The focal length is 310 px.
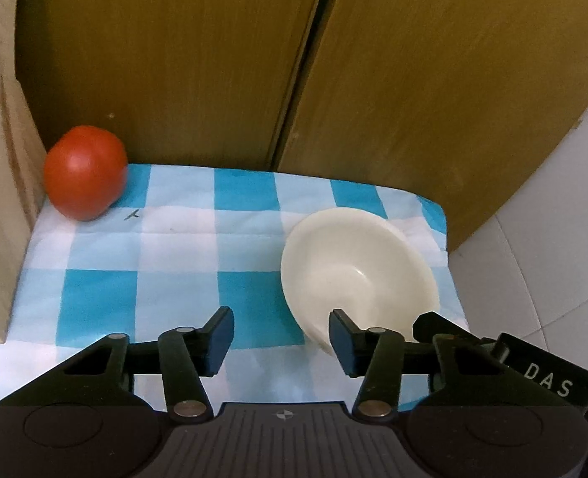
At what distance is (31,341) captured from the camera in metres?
0.139

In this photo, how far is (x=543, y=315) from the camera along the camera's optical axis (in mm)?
327

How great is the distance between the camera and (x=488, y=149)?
292mm

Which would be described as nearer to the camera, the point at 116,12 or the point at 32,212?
the point at 116,12

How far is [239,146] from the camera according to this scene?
0.848 feet

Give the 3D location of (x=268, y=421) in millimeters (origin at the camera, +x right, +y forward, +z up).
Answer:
(-5, 56, -37)

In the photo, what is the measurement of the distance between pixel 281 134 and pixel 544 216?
0.376 meters

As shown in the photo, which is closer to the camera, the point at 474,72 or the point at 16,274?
the point at 16,274

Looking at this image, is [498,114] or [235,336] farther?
[498,114]

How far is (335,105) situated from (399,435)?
0.234m

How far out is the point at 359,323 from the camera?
21.6 cm

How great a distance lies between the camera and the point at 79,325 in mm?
159

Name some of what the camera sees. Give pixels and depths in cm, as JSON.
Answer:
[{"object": "white bowl", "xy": [358, 261], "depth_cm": 22.8}, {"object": "red tomato", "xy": [84, 171], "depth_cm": 16.7}, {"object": "blue-and-white checked cloth", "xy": [138, 253], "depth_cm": 20.0}]

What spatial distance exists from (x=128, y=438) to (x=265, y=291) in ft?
0.557

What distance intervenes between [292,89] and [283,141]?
0.170 ft

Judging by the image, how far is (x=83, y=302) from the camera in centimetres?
16.8

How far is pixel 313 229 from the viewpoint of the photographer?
200 mm

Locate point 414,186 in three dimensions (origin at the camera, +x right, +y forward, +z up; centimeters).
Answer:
(13.5, 33.1, 5.9)
